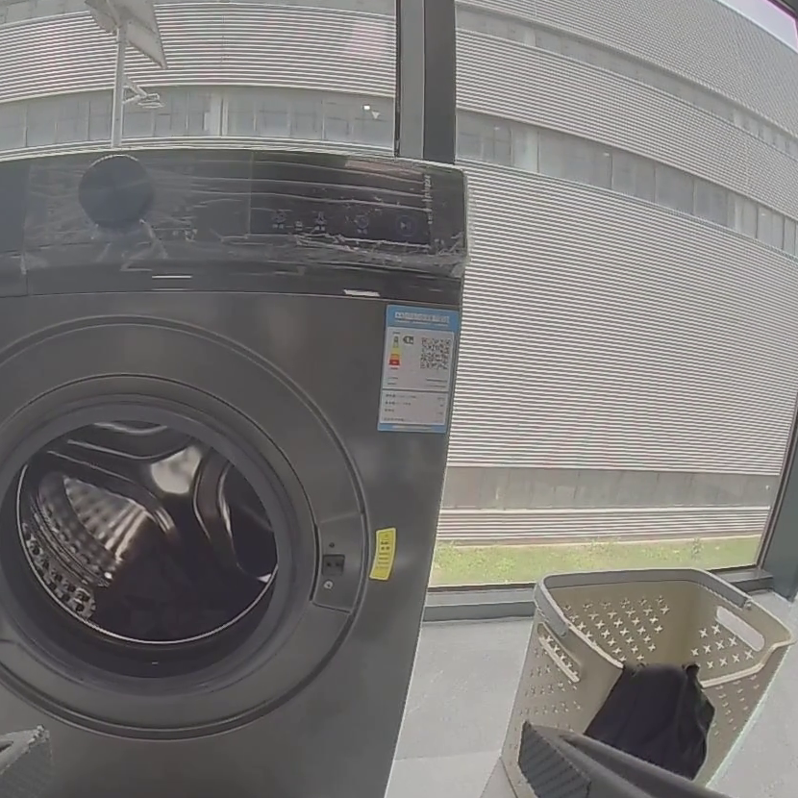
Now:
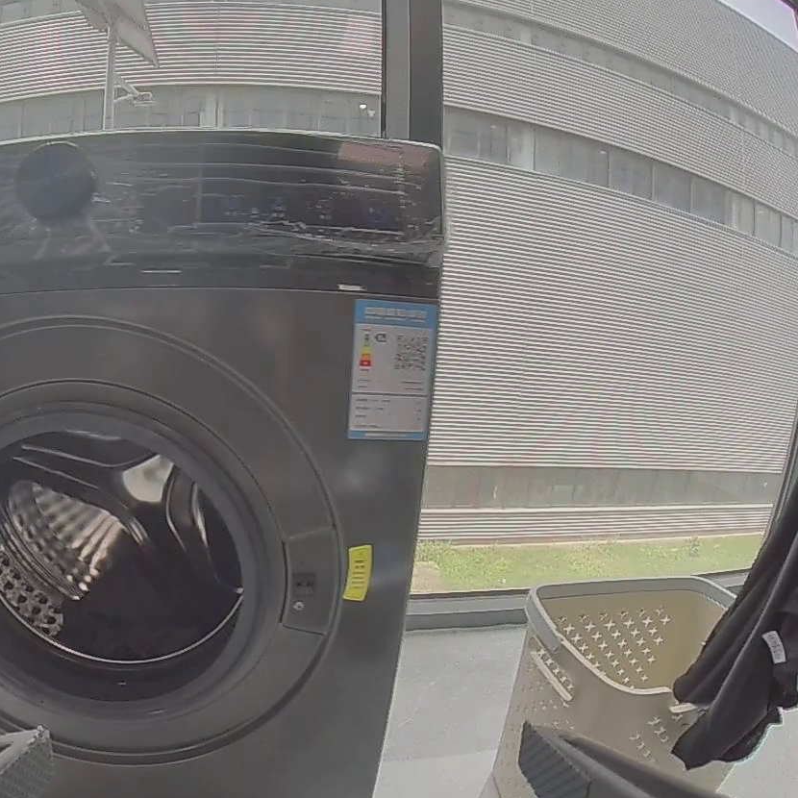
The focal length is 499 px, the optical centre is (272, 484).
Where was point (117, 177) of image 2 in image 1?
[174, 189]
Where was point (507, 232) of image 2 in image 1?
[515, 239]
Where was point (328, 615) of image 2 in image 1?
[354, 594]
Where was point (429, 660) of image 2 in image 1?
[438, 650]
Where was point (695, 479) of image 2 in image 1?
[695, 479]
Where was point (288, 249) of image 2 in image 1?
[327, 259]
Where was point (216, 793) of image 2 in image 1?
[243, 768]
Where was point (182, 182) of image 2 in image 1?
[231, 195]
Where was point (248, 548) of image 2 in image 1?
[283, 531]
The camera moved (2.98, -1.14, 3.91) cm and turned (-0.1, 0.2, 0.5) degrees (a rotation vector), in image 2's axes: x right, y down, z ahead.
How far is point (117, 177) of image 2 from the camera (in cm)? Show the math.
Match in image 1: (174, 189)
Lens distortion: too large to triangulate
Estimated depth ≈ 32.6 cm
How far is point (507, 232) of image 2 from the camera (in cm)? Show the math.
Match in image 1: (515, 239)
Lens distortion: too large to triangulate
Estimated depth ≈ 92.4 cm
